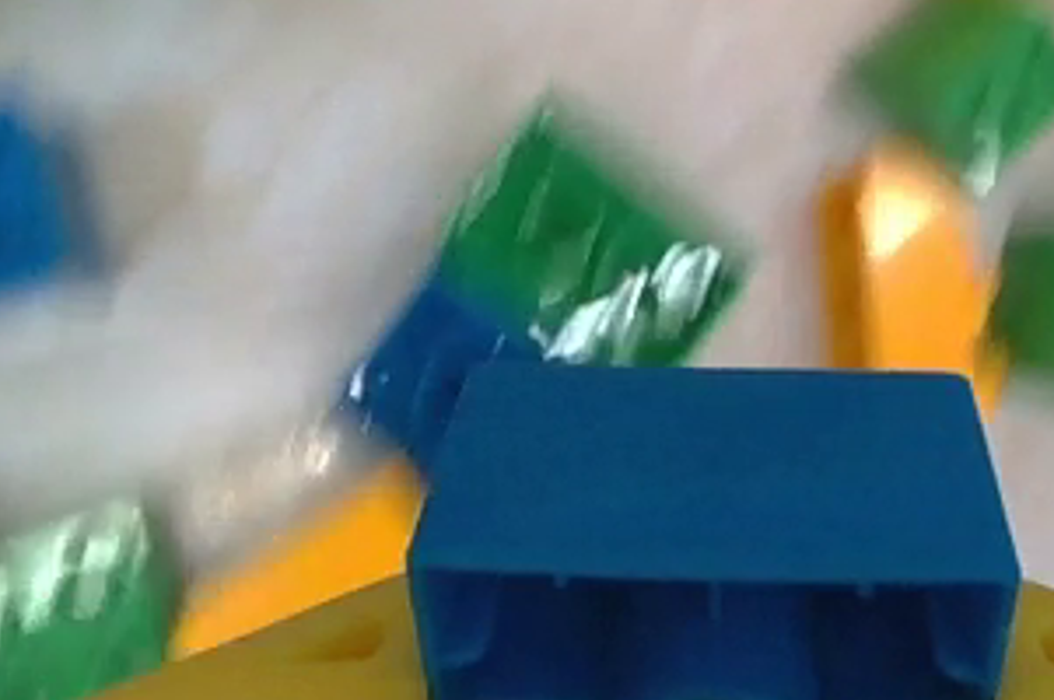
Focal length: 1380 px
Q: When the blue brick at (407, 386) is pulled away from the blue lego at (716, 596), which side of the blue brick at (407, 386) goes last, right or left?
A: right
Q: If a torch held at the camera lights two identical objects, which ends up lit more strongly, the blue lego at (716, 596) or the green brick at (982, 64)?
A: the blue lego
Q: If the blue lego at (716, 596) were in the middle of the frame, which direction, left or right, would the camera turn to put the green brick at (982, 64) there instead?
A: right
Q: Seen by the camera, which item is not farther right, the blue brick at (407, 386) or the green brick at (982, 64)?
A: the blue brick
